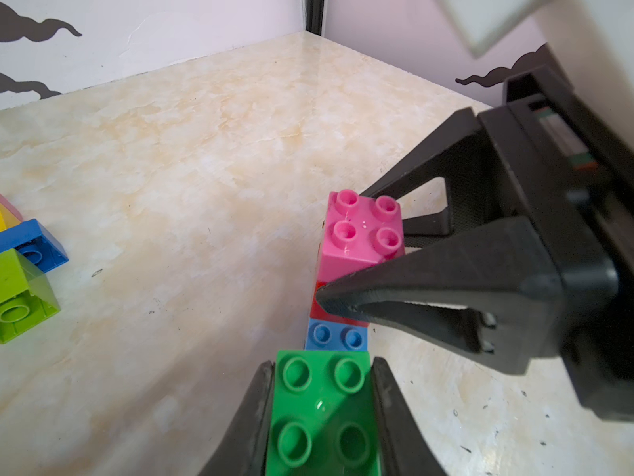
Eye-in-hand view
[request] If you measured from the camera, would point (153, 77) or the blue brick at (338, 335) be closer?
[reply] The nearer one is the blue brick at (338, 335).
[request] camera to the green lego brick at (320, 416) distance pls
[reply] It's 7.9cm away.
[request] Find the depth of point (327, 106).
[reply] Maybe 40.4cm.
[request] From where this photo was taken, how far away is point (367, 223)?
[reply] The depth is 10.8cm.
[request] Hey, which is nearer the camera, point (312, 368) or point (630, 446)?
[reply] Should be point (312, 368).
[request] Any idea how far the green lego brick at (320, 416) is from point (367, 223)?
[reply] ~6.4cm
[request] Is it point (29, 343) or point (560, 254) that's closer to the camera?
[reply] Point (560, 254), I think.
